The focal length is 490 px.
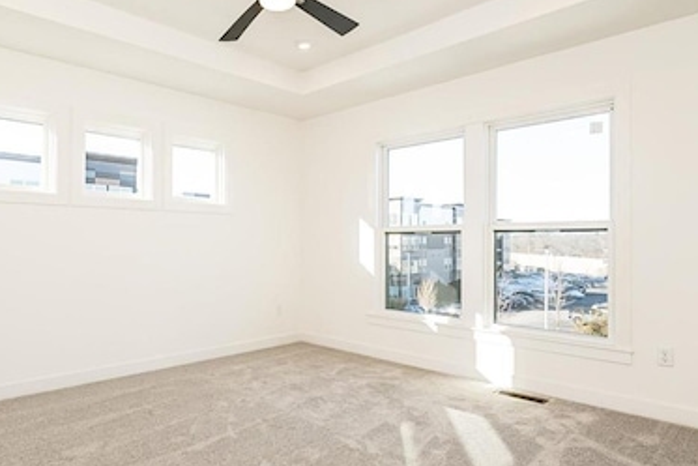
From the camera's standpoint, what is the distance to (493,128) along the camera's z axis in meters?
4.43

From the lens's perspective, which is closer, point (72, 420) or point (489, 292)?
point (72, 420)

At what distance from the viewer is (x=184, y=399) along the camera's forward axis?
3.43 m

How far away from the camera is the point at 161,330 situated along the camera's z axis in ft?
14.1

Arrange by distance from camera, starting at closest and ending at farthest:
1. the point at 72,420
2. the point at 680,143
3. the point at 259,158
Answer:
1. the point at 72,420
2. the point at 680,143
3. the point at 259,158

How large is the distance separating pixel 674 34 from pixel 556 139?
0.94 meters

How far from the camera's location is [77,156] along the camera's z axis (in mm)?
3739

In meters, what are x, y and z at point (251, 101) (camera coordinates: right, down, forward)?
(-1.03, -1.34, 4.95)

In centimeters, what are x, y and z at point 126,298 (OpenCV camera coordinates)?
(-198, 58, 405)

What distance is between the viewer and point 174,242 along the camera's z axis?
4.44 metres

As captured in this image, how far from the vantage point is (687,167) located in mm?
3520

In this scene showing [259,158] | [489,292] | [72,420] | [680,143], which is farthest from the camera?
[259,158]

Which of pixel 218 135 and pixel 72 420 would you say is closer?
pixel 72 420

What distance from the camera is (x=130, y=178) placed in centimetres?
421

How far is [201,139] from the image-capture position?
4.71 meters

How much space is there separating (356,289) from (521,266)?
1666 millimetres

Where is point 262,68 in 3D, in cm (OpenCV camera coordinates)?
(-82, -151, 444)

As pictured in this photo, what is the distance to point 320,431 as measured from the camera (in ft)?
9.78

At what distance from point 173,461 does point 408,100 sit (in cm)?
376

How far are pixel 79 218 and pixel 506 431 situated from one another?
11.5 feet

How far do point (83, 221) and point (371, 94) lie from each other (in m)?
2.92

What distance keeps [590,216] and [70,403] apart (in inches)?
159
